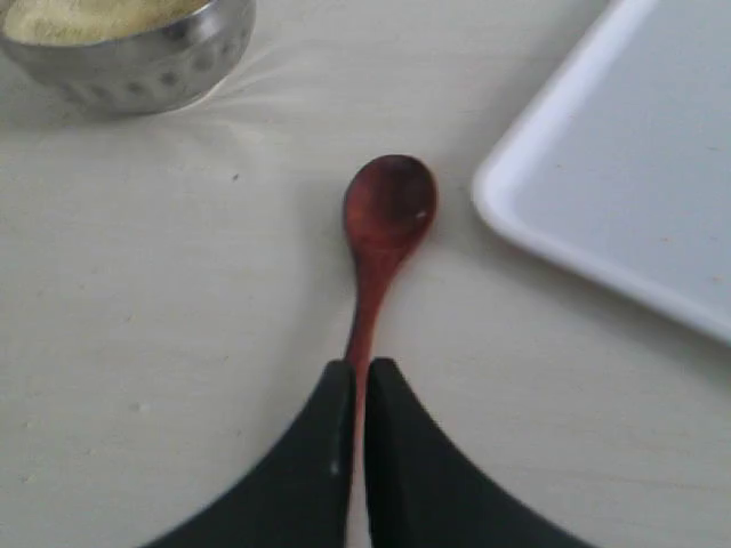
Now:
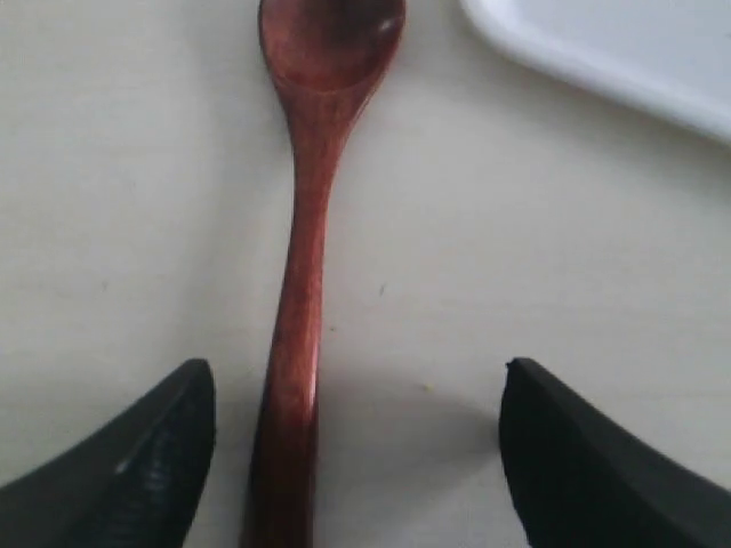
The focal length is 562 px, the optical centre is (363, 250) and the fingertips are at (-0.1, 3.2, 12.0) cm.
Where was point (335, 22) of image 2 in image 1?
[392, 209]
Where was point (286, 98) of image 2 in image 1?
[355, 252]
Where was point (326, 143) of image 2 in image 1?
[379, 281]
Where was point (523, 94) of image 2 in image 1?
[516, 265]
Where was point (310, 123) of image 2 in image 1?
[370, 269]
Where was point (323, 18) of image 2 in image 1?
[385, 206]
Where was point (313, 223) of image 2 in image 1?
[366, 328]
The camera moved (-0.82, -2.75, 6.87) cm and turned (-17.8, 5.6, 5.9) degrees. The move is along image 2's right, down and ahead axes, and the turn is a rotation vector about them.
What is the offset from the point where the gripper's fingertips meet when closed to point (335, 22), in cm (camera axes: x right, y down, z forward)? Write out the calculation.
Same point in image 1: (392, 209)
Lens distortion: small
Without the rotation = (392, 209) rotated by (17.8, -5.6, -5.9) degrees = (323, 23)
Shift in x = 323 - 335 = -12 px
Pixels from centre = 323 - 363 = -40 px
Depth = (focal length × move right - pixels from centre × move ahead) / shift = (562 × (-0.82) - (-40) × 6.87) / (-12) = (-460.84 - (-274.8)) / (-12) = -186.04 / (-12) = 15.5 cm
Right of the camera = (x - centre x) × depth / focal length = (335 - 363) × 15.5 / 562 = -0.8 cm
Down from the camera = (y - centre y) × depth / focal length = (22 - 250) × 15.5 / 562 = -6.3 cm
Offset = (right, down, depth) - fingertips = (-0.8, -6.3, 15.5) - (-0.1, 3.2, 12.0) = (-0.7, -9.5, 3.5) cm
If I closed now, would that point be between the fingertips? no
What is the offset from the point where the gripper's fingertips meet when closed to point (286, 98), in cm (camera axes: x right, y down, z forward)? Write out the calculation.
Same point in image 1: (355, 252)
Lens distortion: small
Without the rotation = (355, 252) rotated by (17.8, -5.6, -5.9) degrees = (289, 75)
Shift in y = 75 - 98 = -23 px
Pixels from centre = 75 - 250 = -175 px
Depth = (focal length × move down - pixels from centre × move ahead) / shift = (562 × (-2.75) - (-175) × 6.87) / (-23) = (-1545.5 - (-1202.25)) / (-23) = -343.25 / (-23) = 14.9 cm
Right of the camera = (x - centre x) × depth / focal length = (286 - 363) × 14.9 / 562 = -2.0 cm
Down from the camera = (y - centre y) × depth / focal length = (98 - 250) × 14.9 / 562 = -4.0 cm
Offset = (right, down, depth) - fingertips = (-2.0, -4.0, 14.9) - (-0.1, 3.2, 12.0) = (-1.9, -7.2, 2.9) cm
If I closed now, would that point be between the fingertips? no
